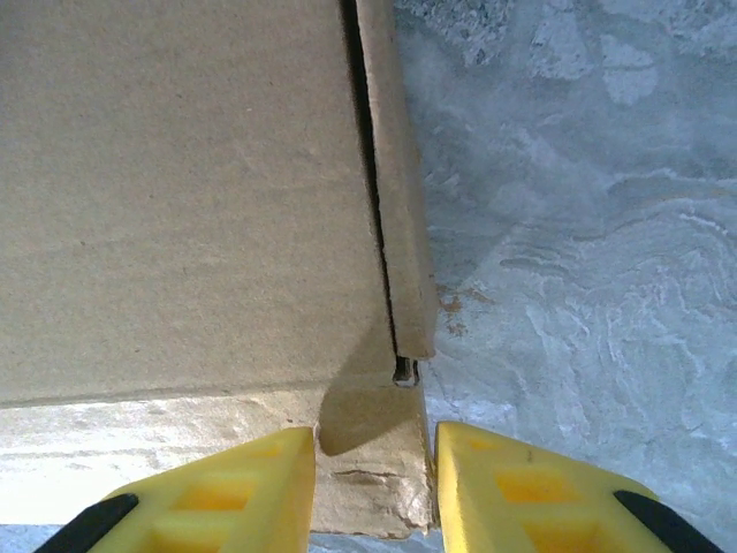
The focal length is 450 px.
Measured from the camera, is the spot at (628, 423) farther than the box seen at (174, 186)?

yes

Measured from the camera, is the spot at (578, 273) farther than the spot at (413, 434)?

yes

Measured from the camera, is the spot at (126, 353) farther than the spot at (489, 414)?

no

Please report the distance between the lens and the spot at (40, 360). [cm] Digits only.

10.4

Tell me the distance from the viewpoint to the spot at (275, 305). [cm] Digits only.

9.0

